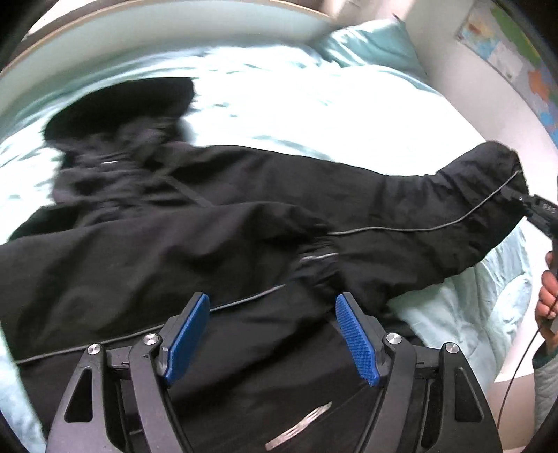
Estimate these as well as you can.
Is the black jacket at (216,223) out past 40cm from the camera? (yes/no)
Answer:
No.
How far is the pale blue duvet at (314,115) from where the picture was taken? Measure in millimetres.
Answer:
407mm.
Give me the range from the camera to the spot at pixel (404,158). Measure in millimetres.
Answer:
380mm.
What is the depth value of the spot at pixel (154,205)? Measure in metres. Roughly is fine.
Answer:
0.22m.
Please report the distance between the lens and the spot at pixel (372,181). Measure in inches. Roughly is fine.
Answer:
13in.
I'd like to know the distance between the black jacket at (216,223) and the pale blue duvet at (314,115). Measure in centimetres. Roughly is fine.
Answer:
35cm.
